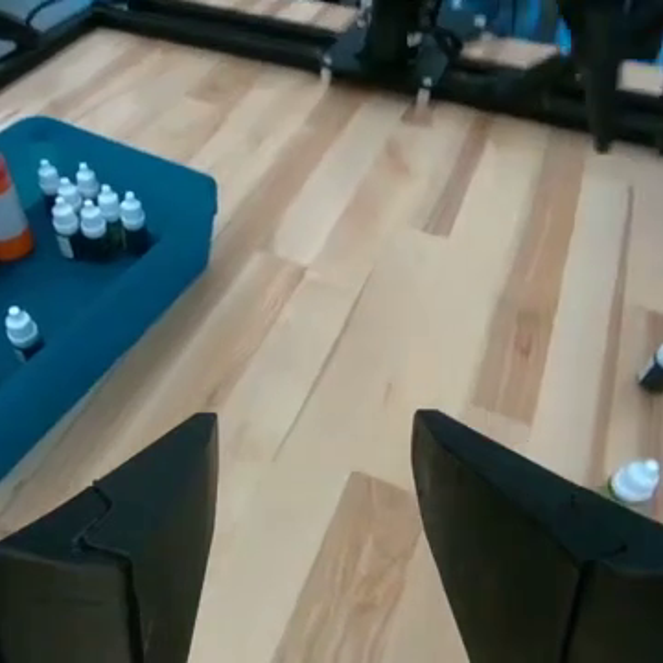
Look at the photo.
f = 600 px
1. If the white cap at (636, 479) were slid sideways to the nearer side edge of the photo, which edge would it reach, right or left? Answer in JSON.
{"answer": "right"}
2. If the image gets a direction arrow showing which way the gripper must move to reach the white cap at (636, 479), does it point right or left? Answer in JSON.
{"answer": "right"}
